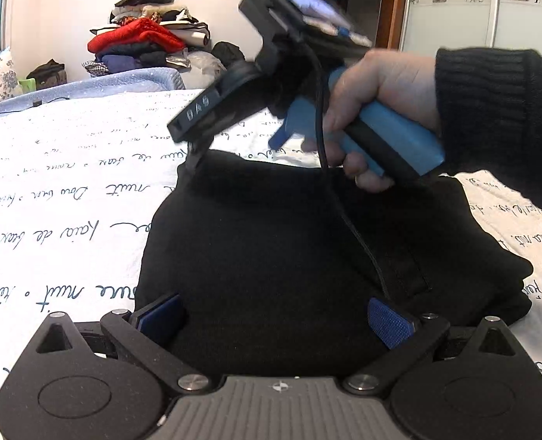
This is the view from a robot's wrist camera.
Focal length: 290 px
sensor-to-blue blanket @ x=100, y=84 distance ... 976 mm
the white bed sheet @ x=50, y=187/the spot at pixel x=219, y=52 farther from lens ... the spot at pixel x=219, y=52
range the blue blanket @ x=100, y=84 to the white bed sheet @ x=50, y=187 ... 1027 mm
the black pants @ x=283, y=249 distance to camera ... 172 mm
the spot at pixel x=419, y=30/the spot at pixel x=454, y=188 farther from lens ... the spot at pixel x=419, y=30
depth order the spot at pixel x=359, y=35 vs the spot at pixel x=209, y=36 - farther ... the spot at pixel x=209, y=36
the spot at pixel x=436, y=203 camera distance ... 217 mm
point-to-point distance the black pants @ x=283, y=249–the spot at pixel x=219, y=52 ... 2413 mm
